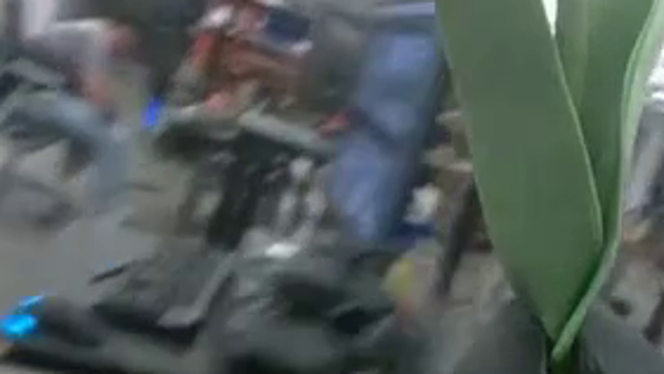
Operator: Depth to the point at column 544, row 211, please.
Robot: Depth: 9.3 cm.
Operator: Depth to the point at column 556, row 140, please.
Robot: Depth: 9.1 cm.
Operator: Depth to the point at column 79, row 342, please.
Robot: Depth: 109.8 cm.
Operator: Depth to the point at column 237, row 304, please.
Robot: Depth: 122.7 cm.
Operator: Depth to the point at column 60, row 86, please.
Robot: Depth: 411.5 cm.
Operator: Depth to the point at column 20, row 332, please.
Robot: Depth: 108.7 cm.
